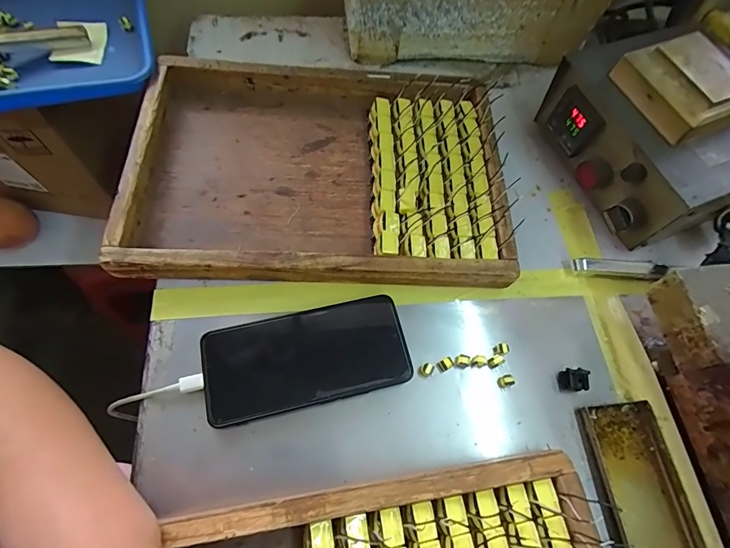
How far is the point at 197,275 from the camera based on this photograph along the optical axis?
34.1 centimetres

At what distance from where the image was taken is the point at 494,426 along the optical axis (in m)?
0.325

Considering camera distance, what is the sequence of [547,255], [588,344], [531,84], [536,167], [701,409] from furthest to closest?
[531,84] → [536,167] → [547,255] → [588,344] → [701,409]

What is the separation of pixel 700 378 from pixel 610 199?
17.3cm

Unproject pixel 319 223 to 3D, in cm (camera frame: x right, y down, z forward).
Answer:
(-4.4, -4.8, 38.5)

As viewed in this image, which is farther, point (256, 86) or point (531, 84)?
point (531, 84)

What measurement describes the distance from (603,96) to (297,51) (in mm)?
337

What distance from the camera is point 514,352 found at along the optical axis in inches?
13.86

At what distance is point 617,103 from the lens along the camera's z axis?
0.353 m

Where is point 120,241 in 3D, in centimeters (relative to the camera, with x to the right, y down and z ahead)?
(-20.3, -2.7, 33.0)

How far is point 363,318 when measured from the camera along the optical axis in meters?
0.340

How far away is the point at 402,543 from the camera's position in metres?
0.264

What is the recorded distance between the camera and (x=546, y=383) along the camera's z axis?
0.344 metres

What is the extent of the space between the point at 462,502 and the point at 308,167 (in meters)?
0.323

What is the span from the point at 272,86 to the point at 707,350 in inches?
17.56

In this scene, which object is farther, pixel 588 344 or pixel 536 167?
pixel 536 167

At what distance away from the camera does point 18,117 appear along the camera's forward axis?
0.433 m

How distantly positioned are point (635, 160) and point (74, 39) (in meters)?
0.570

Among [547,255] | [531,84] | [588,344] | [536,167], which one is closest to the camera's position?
[588,344]

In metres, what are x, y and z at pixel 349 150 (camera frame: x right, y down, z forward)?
(-0.016, -0.129, 0.421)

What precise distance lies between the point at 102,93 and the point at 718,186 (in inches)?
21.90

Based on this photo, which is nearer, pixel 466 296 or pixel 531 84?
pixel 466 296

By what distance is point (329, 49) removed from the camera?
490 mm
